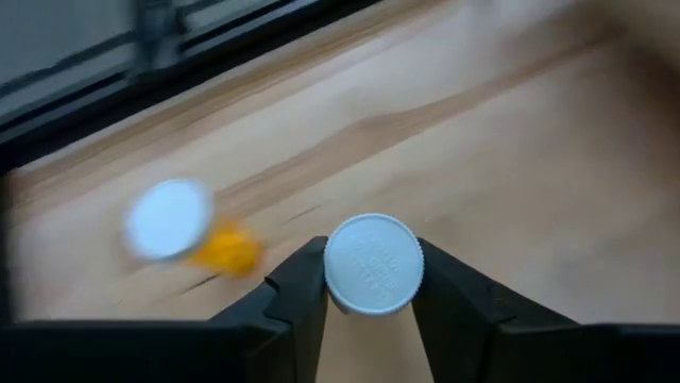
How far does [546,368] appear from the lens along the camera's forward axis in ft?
0.149

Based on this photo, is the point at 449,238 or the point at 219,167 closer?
the point at 449,238

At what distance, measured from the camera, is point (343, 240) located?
92 mm

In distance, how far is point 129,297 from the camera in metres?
0.164

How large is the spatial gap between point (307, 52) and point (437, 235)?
0.131 meters

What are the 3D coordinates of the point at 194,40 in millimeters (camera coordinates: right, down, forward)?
(-83, -87, 194)

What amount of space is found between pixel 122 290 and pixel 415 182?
152mm

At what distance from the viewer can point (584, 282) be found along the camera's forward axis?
0.468 feet

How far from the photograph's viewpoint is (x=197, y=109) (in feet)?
0.653

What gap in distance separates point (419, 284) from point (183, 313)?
0.122 meters

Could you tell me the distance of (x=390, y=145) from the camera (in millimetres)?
176

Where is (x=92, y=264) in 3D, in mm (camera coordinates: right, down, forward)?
(-126, 35, 172)

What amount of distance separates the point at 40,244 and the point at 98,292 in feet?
0.152

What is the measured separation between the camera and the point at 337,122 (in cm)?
18.5

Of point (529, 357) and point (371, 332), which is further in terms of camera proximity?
point (371, 332)

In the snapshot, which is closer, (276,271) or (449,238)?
(276,271)

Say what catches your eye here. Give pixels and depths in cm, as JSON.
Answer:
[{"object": "white-capped bottle", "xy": [372, 264], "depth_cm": 9.0}]

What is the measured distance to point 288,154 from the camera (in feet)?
0.595
